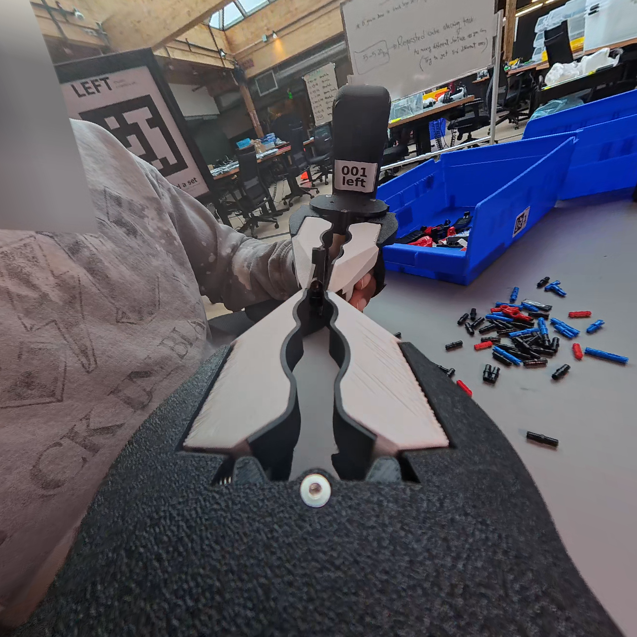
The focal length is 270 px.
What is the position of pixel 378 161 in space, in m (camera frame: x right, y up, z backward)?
(0.053, 0.139, -0.236)

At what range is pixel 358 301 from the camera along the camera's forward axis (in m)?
0.24

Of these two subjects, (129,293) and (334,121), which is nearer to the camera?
(334,121)

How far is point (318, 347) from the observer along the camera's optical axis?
32.8cm

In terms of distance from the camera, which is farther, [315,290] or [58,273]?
[58,273]

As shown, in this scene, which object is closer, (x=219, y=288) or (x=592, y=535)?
(x=592, y=535)

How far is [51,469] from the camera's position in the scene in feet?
0.61

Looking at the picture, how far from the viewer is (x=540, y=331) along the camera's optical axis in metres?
0.25

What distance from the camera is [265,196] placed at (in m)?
3.67

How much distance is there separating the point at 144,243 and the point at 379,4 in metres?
2.41

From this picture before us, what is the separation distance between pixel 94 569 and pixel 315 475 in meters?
0.04

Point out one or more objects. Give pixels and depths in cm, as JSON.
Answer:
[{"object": "small black pin", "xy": [315, 291], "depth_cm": 14.6}, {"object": "blue bin", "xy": [500, 193], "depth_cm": 28.4}]

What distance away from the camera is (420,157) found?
2103 mm

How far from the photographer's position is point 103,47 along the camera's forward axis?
4251 millimetres

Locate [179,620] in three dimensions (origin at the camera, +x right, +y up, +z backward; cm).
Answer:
(-2.0, -4.3, -3.8)

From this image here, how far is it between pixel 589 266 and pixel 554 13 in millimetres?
5921

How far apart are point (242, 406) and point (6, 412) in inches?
8.12

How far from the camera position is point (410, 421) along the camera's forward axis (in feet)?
0.23
